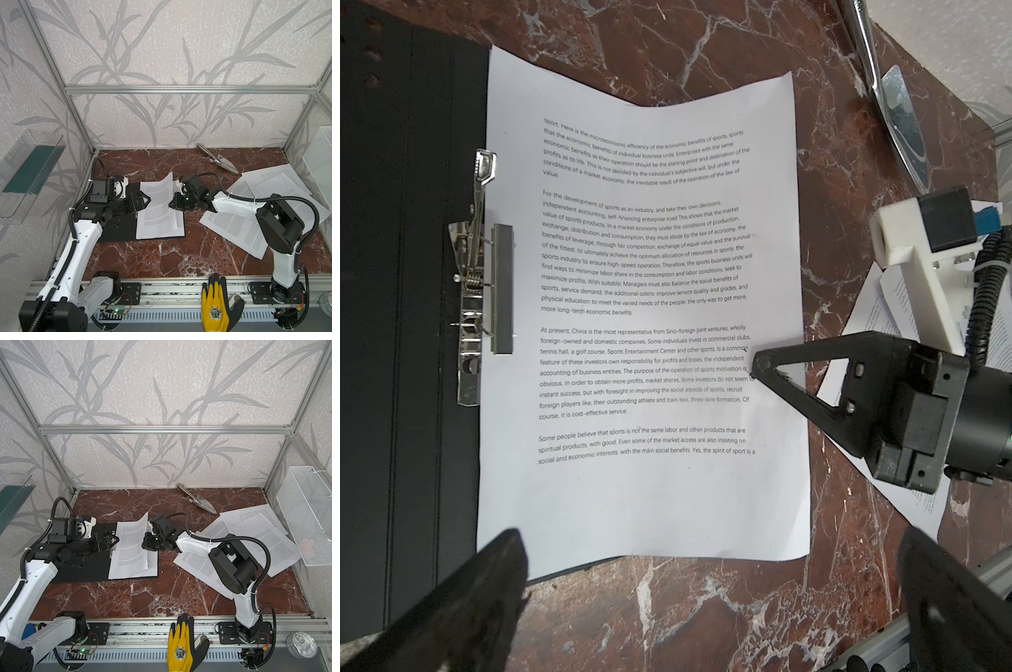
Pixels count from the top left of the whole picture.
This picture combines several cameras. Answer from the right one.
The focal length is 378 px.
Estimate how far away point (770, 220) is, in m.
0.280
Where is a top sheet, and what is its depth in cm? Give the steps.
Location: (641, 291)
Endpoints: (644, 107), (644, 554)
Apparent size = 554 − 107 = 447 px
Real size ≈ 31.4 cm
Depth = focal length × real size / apparent size = 378 × 31.4 / 447 = 26.6 cm
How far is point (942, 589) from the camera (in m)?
0.076
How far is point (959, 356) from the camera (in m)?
0.182
